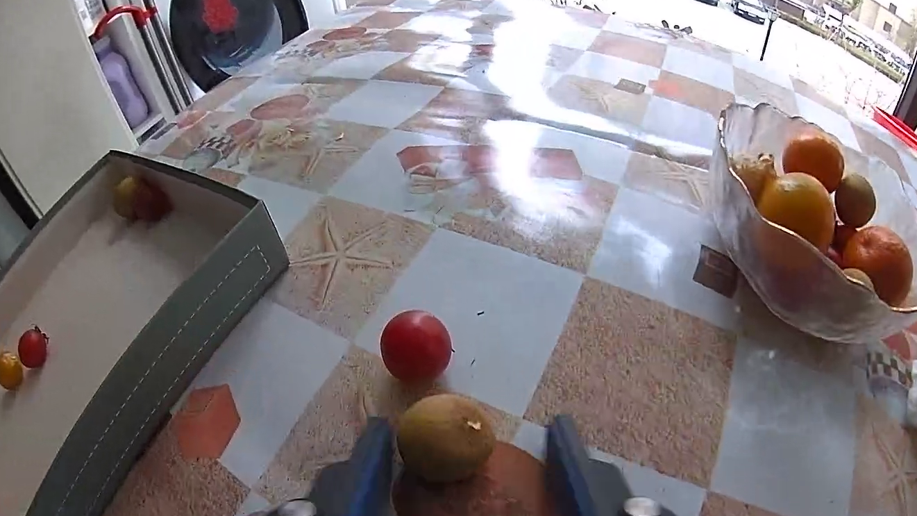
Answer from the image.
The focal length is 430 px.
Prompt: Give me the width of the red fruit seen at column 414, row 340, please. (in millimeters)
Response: 21 millimeters

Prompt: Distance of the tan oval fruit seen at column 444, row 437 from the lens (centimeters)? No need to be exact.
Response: 11 centimeters

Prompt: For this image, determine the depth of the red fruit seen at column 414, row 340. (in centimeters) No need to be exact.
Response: 13 centimeters

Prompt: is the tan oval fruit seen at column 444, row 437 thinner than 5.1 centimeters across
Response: Yes

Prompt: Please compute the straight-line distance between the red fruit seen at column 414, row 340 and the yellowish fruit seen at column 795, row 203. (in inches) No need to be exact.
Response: 5 inches

